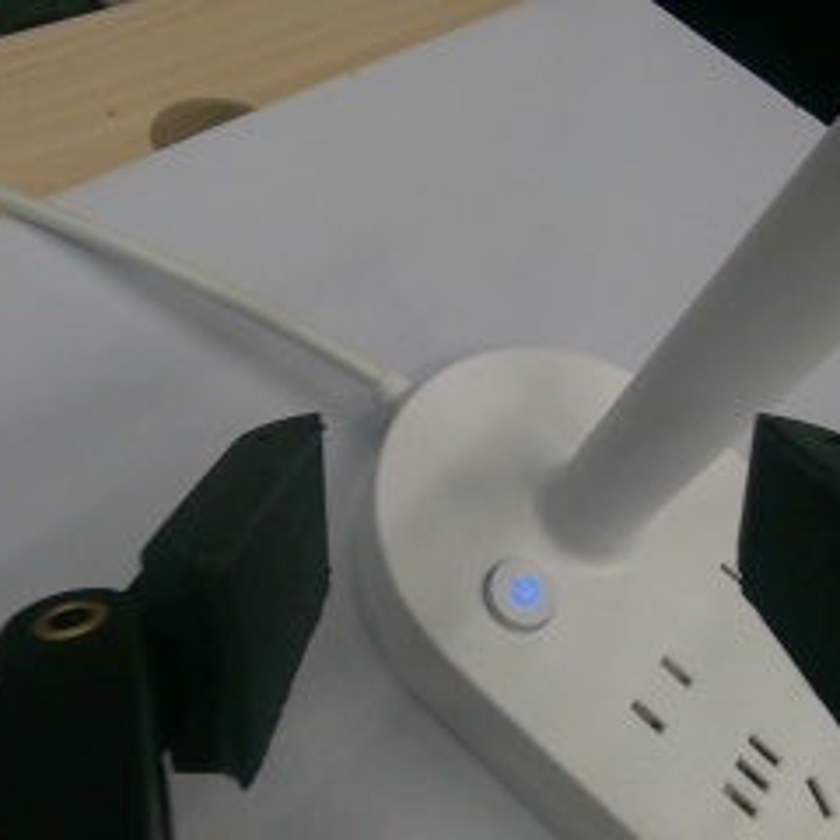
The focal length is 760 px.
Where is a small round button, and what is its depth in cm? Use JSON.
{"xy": [516, 586], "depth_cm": 16.2}
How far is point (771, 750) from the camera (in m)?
0.161
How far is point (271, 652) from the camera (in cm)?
7.9
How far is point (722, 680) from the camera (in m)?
0.167
